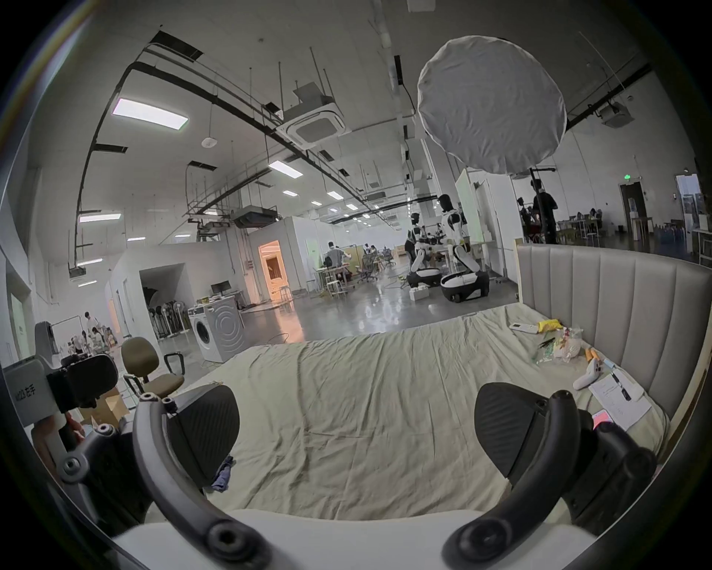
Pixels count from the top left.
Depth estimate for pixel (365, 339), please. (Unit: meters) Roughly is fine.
1.19 m
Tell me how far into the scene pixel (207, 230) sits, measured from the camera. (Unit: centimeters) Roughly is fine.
646 cm
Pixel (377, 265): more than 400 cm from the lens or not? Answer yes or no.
yes
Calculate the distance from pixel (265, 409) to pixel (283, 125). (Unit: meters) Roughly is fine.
3.66 m
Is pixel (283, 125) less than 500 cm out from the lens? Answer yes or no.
yes
